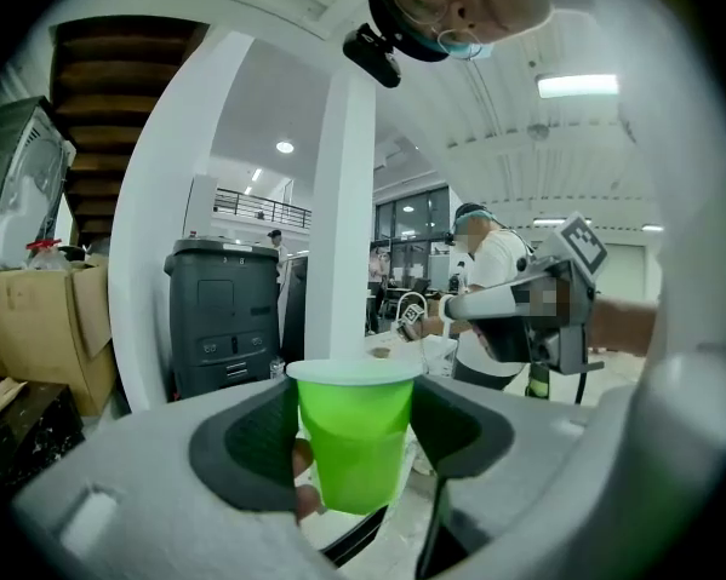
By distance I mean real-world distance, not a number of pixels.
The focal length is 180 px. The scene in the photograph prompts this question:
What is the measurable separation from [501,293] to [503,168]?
3068mm

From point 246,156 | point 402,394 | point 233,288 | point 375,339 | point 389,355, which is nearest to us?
point 402,394

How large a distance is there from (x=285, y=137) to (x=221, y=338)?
5.129m

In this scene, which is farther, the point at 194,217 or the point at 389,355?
the point at 194,217

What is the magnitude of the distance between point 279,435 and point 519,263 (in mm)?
280

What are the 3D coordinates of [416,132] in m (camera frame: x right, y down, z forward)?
(0.539, -1.569, 1.458)

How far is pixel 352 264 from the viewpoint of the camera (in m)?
0.805

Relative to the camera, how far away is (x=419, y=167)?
4405 mm

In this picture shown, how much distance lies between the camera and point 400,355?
1.089 meters

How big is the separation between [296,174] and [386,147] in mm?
2785

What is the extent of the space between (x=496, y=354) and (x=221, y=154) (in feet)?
19.977

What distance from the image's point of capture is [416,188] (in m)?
4.978

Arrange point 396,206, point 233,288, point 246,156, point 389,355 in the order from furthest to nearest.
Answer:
point 396,206 > point 246,156 > point 389,355 > point 233,288

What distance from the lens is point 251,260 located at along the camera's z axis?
2.608 feet

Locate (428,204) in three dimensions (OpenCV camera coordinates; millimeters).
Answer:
(2023, -2655, 5189)

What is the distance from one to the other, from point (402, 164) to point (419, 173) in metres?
0.556

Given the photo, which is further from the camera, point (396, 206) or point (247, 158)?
point (396, 206)

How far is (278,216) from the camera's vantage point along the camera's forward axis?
17.041ft

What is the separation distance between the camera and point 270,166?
14.173 feet

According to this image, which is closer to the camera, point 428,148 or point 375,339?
point 375,339

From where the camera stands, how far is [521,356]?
16.6cm

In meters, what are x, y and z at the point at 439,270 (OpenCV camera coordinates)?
(2.165, -0.553, 4.971)

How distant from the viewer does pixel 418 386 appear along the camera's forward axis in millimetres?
78
